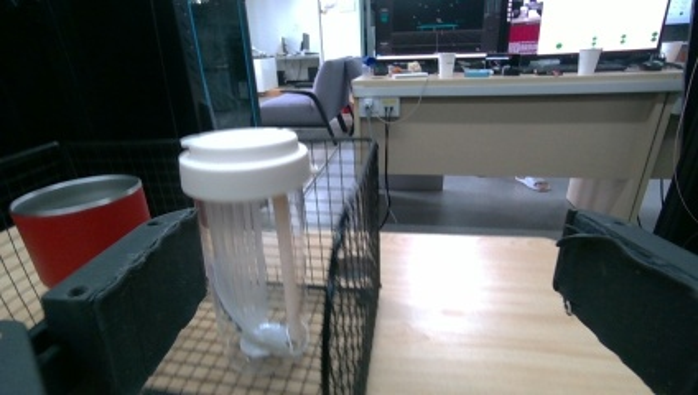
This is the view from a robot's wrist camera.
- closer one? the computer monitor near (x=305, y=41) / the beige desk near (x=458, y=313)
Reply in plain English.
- The beige desk is the nearer one.
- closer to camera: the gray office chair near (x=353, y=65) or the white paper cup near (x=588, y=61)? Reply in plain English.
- The white paper cup is closer.
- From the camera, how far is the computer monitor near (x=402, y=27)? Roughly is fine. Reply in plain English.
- Roughly 69in.
